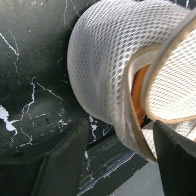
Prompt: Depth reading at the surface at (81, 79) (centimeters)? A rough figure will do. Leave out the unit.
Response: 19

Prompt: Depth reading at the surface at (46, 115) (centimeters)? A rough figure will do. Leave out the unit.
Response: 22

Prompt: Depth reading at the surface at (3, 63) (centimeters)? A rough figure will do. Leave out the unit.
Response: 18

Prompt: Depth reading at the surface at (158, 137) (centimeters)? A rough figure will do. Leave out the unit.
Response: 11

Prompt: Depth reading at the surface at (180, 81) (centimeters)? A rough figure will do. Leave out the unit.
Response: 15

Prompt: Depth reading at the surface at (98, 72) (centimeters)? A rough figure will do. Leave out the unit.
Response: 16

